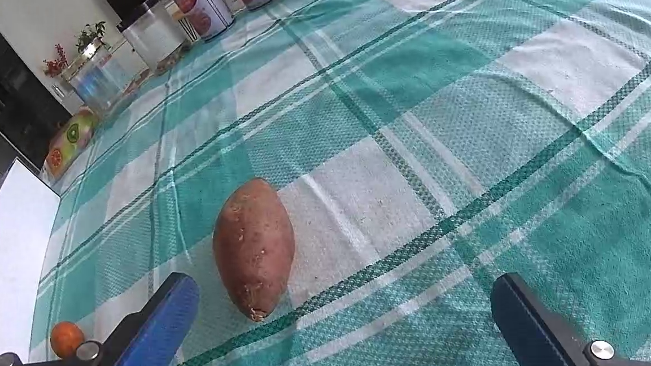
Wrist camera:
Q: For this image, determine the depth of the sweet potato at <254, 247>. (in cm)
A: 14.1 centimetres
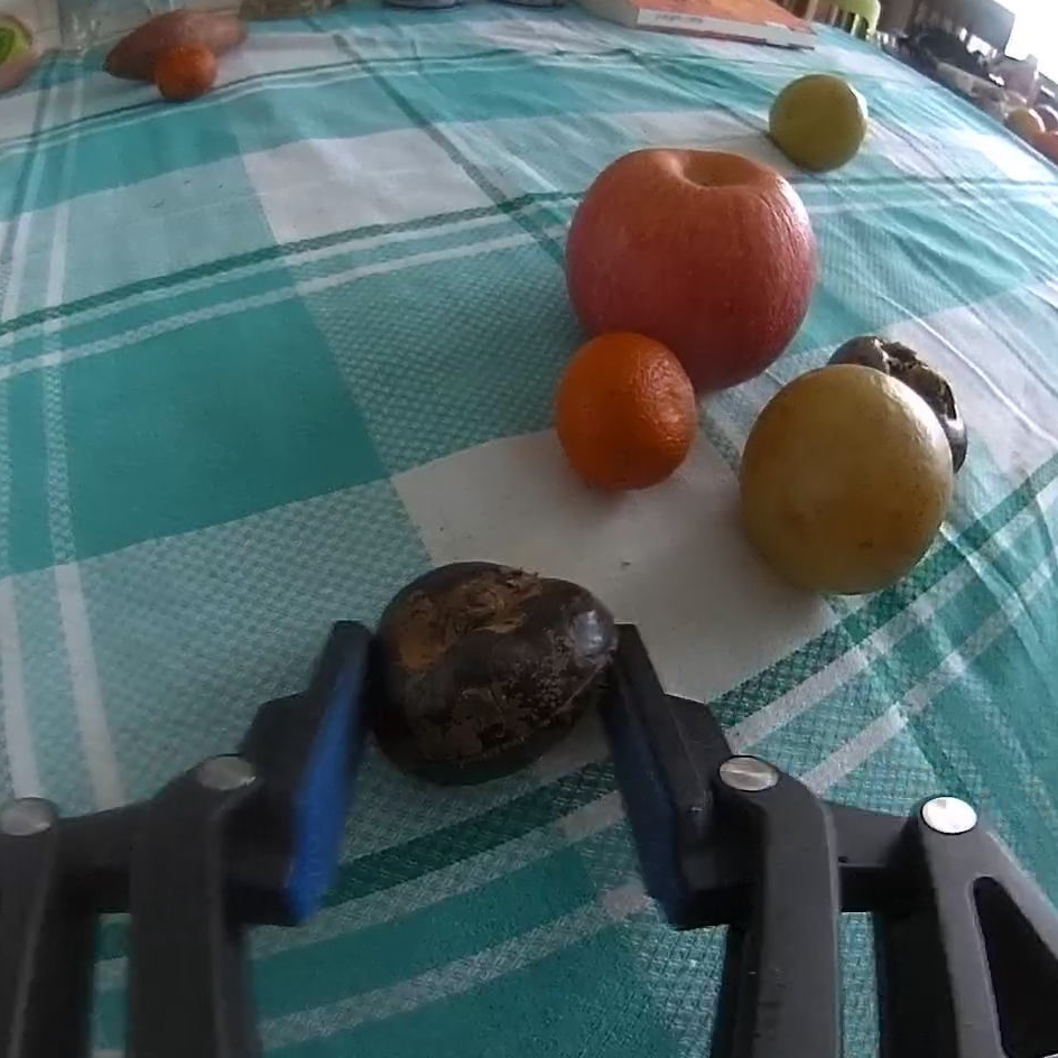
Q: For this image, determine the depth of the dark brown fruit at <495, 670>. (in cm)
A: 10.1 centimetres
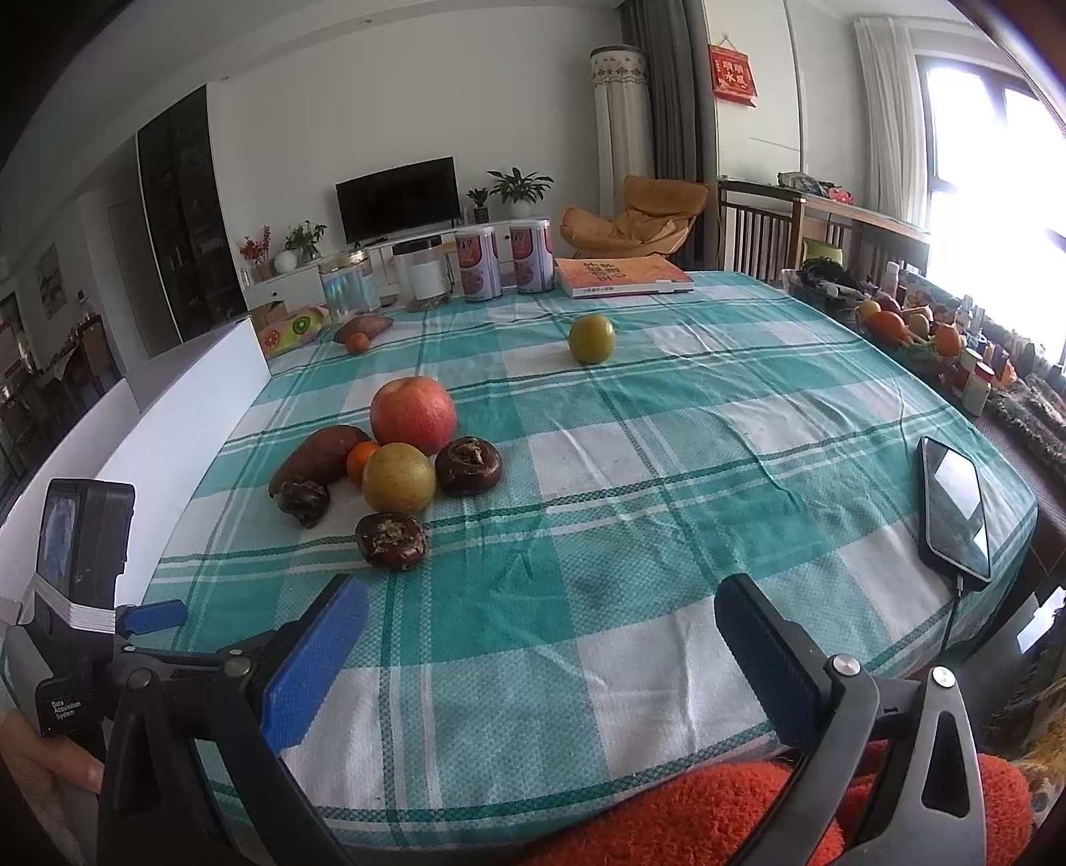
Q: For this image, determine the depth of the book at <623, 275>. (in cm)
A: 60.0 centimetres
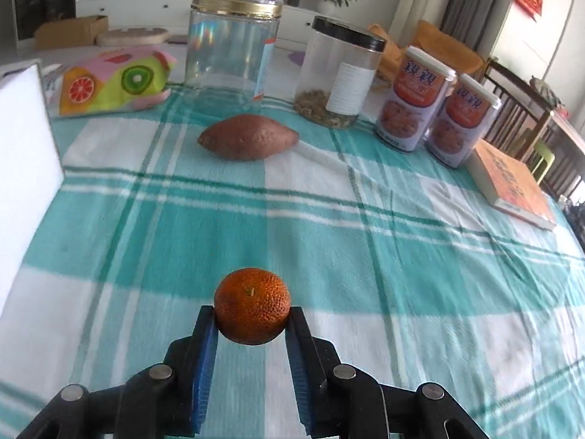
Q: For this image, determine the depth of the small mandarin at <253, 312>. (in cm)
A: 10.1 centimetres
